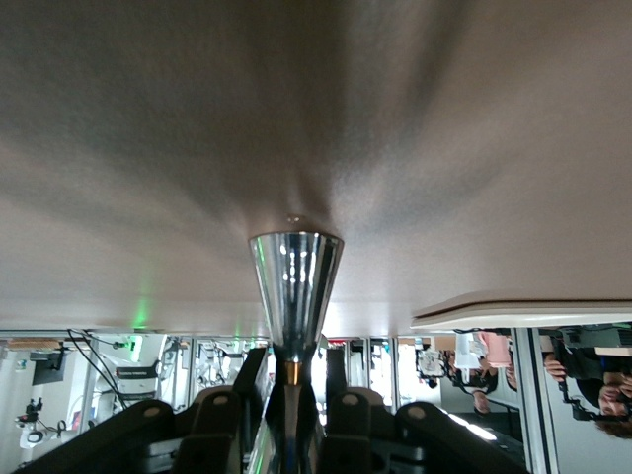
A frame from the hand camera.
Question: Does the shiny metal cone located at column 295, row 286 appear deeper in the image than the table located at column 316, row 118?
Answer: Yes.

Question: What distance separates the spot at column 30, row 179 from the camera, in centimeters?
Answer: 9.7 cm.

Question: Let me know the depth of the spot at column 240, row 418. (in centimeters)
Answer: 11.6 cm.

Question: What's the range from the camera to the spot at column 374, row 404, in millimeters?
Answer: 122 mm.

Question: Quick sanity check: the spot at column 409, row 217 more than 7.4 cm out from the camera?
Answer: Yes.

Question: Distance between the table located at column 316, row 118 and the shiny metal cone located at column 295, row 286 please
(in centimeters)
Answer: 8.1 cm.

